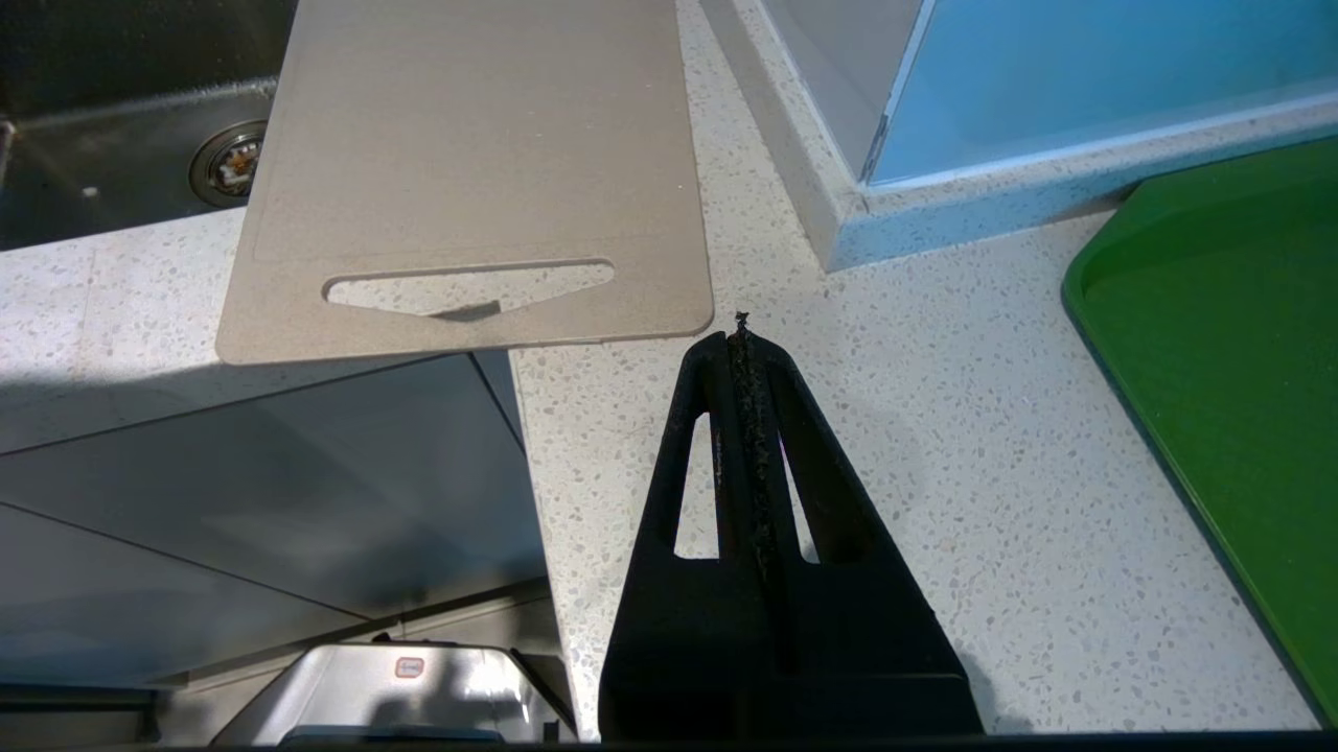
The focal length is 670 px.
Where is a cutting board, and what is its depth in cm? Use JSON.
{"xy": [470, 157], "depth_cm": 39.1}
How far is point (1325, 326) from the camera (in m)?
0.351
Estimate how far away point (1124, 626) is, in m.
0.281
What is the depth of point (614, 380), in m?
0.332
